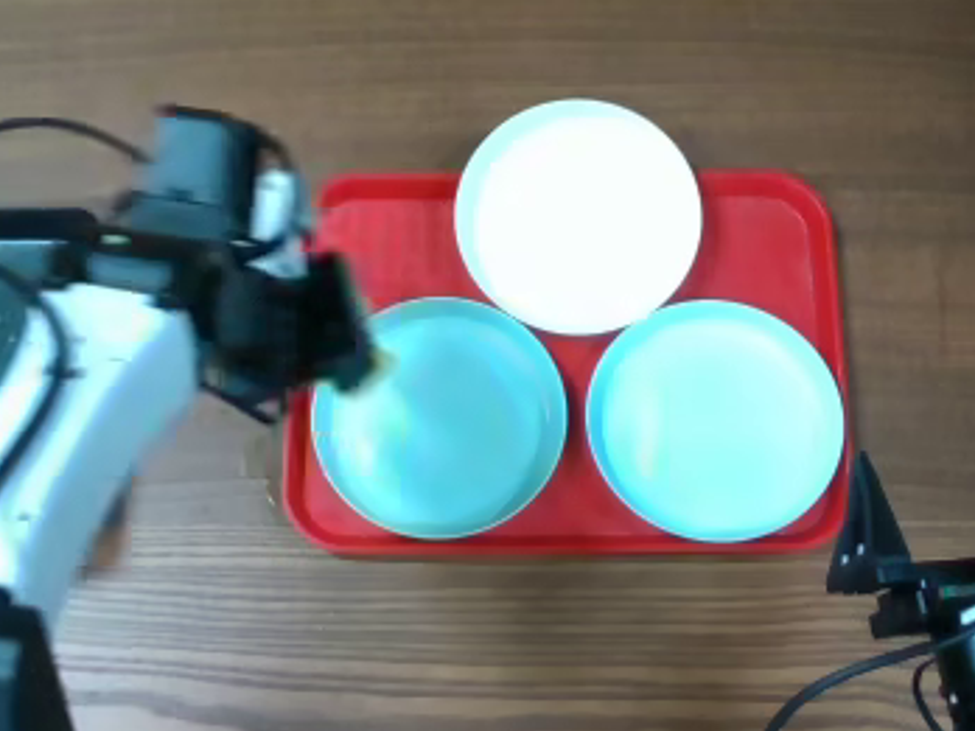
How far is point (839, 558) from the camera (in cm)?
73.0
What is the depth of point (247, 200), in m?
0.670
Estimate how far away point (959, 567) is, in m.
0.679
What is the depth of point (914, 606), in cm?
67.7
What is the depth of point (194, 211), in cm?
64.1
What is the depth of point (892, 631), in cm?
71.8
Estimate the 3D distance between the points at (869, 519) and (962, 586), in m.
0.059
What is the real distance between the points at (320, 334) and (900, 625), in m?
0.366
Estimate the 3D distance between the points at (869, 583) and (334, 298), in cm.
34.0
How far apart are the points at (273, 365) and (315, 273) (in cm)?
6.1
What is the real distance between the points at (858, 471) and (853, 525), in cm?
3.1
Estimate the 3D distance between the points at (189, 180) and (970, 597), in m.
0.458
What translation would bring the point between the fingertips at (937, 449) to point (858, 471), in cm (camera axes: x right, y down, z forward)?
-5.0, 1.3, -1.5
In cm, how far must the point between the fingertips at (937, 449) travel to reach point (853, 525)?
6.9
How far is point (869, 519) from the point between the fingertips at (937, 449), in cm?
7.8
